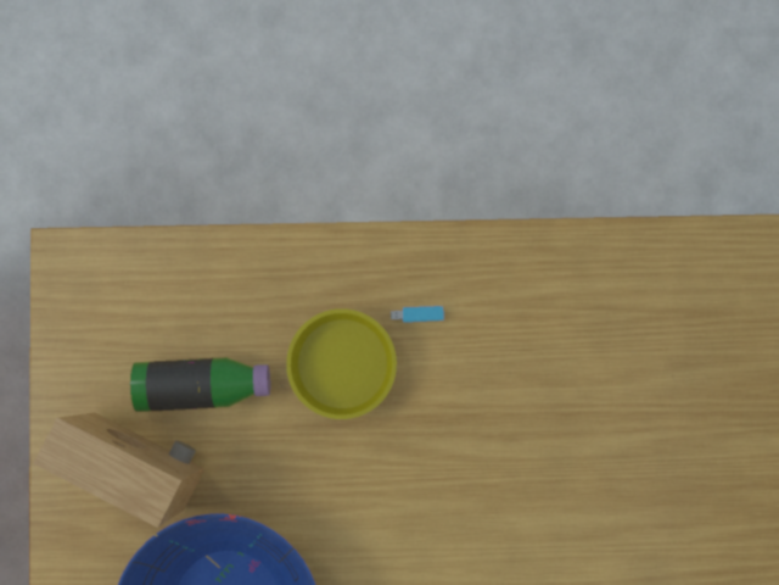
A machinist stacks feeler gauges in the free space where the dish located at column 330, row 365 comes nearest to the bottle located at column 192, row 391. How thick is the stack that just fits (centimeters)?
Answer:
2
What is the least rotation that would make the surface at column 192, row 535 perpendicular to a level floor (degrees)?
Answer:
34
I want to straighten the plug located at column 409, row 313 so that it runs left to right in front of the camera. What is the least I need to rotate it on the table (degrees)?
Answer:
2
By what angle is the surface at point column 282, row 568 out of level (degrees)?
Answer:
53
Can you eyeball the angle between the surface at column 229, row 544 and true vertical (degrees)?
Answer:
40
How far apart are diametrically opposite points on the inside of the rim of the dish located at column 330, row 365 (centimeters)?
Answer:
10
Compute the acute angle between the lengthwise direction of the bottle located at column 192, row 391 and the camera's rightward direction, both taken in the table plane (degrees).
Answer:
3
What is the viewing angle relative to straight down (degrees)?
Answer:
4
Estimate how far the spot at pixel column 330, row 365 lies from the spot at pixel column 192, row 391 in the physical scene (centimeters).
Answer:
14
